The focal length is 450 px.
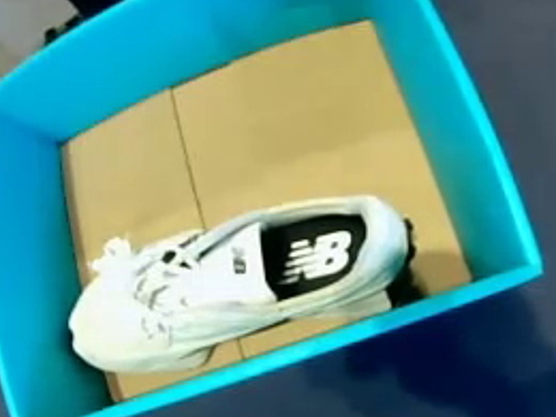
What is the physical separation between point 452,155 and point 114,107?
0.337m

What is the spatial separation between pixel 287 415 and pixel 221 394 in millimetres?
63

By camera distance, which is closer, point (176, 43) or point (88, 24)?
point (88, 24)

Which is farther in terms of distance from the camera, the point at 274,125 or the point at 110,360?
the point at 274,125

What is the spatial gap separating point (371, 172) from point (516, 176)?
0.444 ft

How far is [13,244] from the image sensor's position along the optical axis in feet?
1.130

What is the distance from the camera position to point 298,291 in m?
0.337

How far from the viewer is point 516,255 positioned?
0.801ft

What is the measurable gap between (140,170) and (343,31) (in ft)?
0.791

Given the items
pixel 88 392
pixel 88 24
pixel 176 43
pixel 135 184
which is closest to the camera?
pixel 88 24

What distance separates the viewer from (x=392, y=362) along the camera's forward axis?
35.4 cm

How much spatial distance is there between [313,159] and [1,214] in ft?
0.927

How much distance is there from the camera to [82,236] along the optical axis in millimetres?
436

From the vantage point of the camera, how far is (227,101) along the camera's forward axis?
17.27 inches

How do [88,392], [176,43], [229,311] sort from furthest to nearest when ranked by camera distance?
[176,43] → [88,392] → [229,311]

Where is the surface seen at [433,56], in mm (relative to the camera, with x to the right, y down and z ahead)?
(101, -111, 291)

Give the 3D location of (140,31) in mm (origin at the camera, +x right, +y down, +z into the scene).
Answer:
(-124, -159, 362)

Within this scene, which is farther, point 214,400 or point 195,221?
point 195,221

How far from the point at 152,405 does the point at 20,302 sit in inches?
6.54

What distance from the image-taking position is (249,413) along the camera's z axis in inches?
14.45

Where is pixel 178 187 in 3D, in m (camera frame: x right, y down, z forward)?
(-0.095, -0.023, 0.427)

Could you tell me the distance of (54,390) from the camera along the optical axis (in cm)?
31.9

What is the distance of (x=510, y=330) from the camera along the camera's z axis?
341mm
